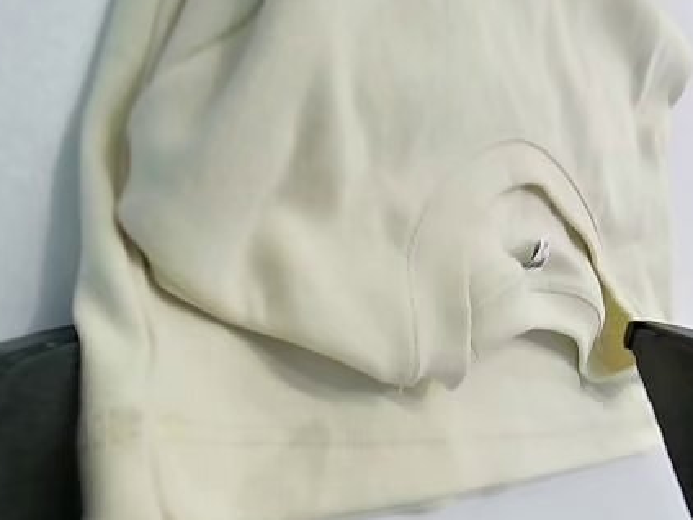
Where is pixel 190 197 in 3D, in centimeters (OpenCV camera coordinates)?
(-2.4, -0.9, 8.0)

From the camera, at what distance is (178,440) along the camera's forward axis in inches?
3.10

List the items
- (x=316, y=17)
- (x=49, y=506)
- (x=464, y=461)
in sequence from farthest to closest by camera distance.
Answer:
(x=464, y=461) → (x=316, y=17) → (x=49, y=506)

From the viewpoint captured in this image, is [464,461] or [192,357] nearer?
[192,357]

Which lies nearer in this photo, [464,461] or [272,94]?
[272,94]

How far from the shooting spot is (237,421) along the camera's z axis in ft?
0.28

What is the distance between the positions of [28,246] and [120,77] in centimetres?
2.9

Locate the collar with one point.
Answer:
[579,318]

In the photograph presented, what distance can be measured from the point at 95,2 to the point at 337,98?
0.133 feet

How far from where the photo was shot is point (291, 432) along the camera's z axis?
0.308ft

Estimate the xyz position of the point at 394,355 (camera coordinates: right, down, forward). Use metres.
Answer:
(0.010, 0.021, 0.104)

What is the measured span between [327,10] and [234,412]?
0.07m

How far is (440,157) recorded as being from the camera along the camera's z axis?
12.0 centimetres

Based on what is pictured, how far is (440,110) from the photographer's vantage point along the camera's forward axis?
0.12m

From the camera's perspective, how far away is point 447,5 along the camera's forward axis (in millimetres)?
127

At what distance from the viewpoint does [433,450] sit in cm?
11.9

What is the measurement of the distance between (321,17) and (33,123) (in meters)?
0.05

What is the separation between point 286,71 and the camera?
0.289 ft
